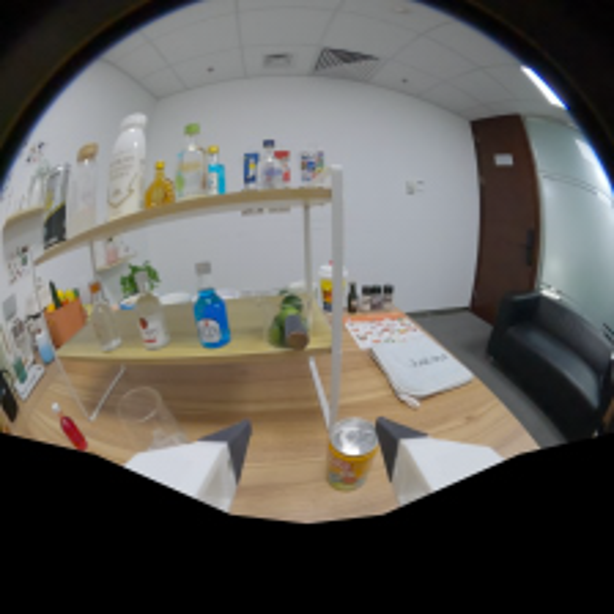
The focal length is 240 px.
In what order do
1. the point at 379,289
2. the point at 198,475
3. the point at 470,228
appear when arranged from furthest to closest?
the point at 470,228, the point at 379,289, the point at 198,475

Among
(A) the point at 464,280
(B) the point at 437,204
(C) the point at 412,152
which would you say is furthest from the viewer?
(A) the point at 464,280

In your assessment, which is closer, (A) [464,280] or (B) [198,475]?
(B) [198,475]

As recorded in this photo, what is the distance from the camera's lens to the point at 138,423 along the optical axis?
0.174 metres

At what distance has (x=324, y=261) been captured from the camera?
2.103 meters

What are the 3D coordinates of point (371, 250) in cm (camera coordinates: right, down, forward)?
(59.6, -53.8, 212.7)

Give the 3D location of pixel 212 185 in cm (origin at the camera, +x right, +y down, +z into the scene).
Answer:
(-13.4, -17.5, 28.7)

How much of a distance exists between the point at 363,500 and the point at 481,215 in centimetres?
304.2

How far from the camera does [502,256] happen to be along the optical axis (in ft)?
6.256

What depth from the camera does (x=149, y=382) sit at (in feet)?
1.397

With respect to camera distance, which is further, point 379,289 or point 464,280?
point 464,280

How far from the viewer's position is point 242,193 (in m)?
0.198

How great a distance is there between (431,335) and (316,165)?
1.870m

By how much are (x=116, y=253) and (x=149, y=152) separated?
111.7 cm

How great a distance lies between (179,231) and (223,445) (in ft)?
7.043

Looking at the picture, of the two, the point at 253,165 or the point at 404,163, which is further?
the point at 404,163

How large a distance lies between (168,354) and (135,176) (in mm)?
221

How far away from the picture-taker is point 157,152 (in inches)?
58.03

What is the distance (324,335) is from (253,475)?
0.215 m

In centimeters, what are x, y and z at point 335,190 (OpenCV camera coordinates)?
(2.7, -11.1, 20.4)

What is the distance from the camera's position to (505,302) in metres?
1.295

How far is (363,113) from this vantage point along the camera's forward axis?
1631mm

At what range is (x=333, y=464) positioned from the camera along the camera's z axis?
218 mm
